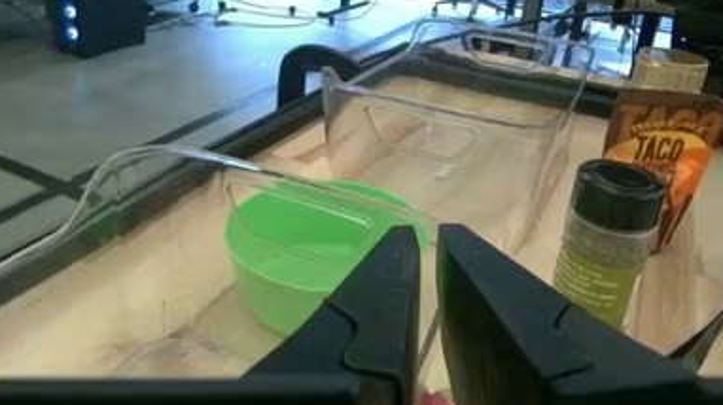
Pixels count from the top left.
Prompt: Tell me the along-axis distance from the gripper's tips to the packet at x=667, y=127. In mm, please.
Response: Roughly 297 mm ahead of the tips.

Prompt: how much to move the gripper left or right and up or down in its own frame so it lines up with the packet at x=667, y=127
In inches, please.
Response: You'd move 7.3 in right and 3.1 in down.

